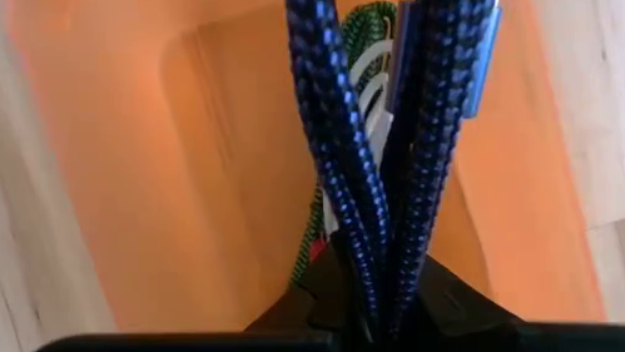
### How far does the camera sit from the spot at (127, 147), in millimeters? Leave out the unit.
171

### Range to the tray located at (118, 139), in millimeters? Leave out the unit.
170

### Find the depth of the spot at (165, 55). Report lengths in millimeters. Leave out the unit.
166

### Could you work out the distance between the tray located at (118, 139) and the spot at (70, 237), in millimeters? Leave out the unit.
47

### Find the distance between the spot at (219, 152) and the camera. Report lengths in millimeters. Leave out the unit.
169

